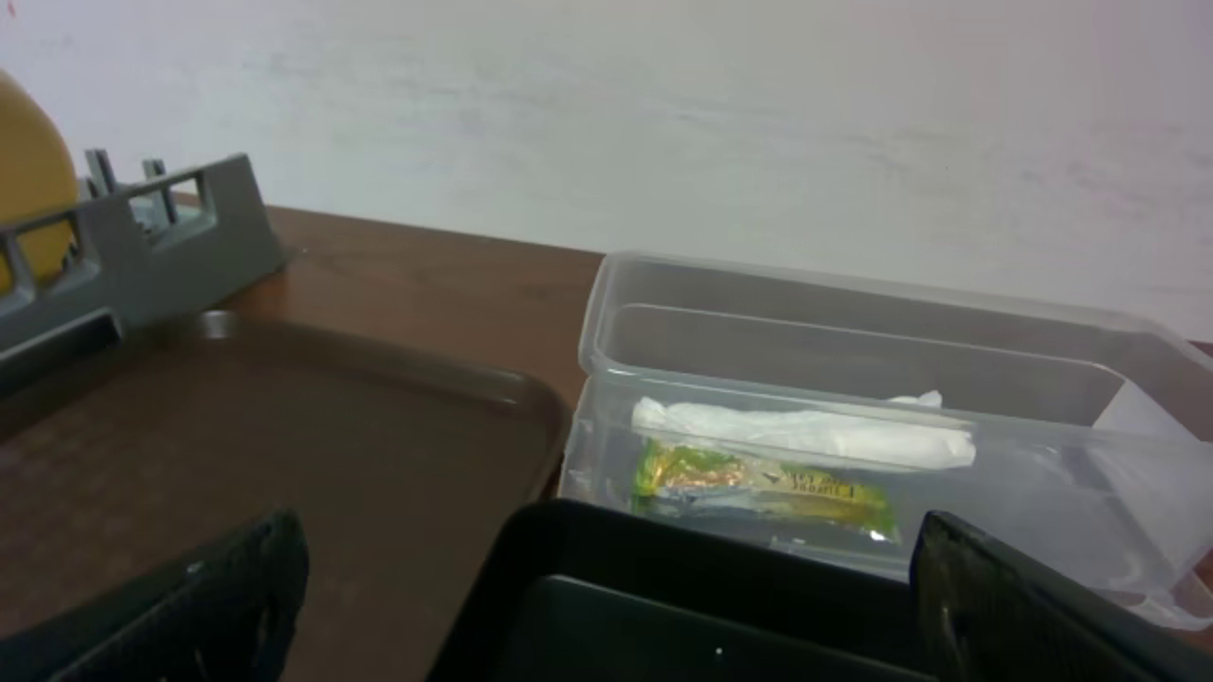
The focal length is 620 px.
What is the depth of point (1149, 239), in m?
0.535
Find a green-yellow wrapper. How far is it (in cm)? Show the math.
Pixel: (696, 482)
Opposite edges: (636, 474), (887, 502)
Size in the image = sqrt((887 - 636)^2 + (502 - 474)^2) = 253 px
Physical size: about 13.3 cm
Depth = focal length * physical size / size in the image = 620 * 13.3 / 253 = 32.6 cm
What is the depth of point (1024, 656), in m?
0.069
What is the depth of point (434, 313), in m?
0.489
